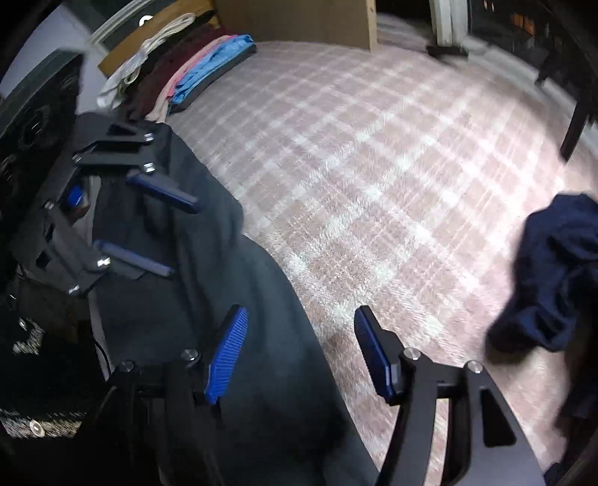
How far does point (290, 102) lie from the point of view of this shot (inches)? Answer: roughly 9.4 in
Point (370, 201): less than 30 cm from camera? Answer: yes
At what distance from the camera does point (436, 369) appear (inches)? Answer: roughly 2.6 in
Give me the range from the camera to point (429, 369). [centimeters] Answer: roughly 6.5 cm
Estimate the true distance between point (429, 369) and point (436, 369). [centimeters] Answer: roughly 0.5 cm
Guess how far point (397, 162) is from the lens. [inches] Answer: roughly 6.3 in
